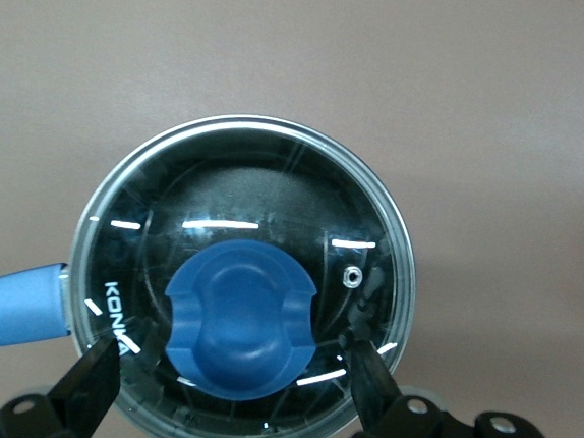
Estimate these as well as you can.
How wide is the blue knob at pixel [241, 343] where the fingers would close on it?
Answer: 5.3cm.
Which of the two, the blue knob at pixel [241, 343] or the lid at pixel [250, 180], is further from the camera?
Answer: The lid.
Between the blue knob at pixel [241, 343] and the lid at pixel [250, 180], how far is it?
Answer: 9.0cm.
